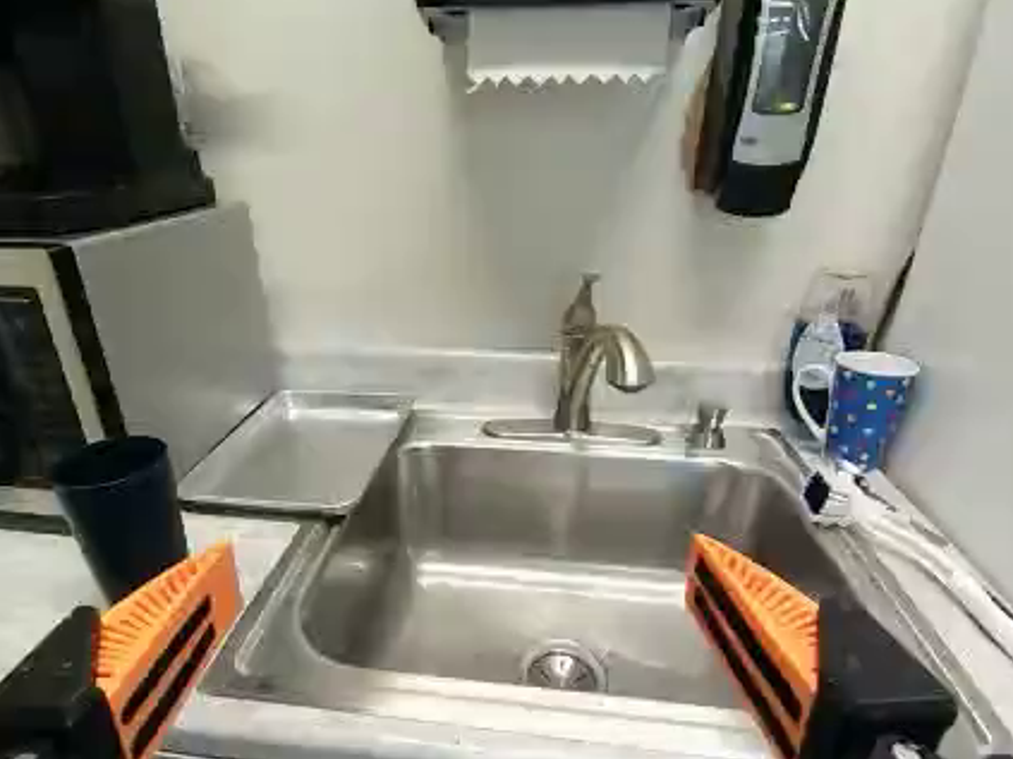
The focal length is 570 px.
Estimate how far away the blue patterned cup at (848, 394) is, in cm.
66.0
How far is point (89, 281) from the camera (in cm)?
48.8
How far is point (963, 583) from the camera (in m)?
0.494
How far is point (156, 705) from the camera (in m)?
0.135
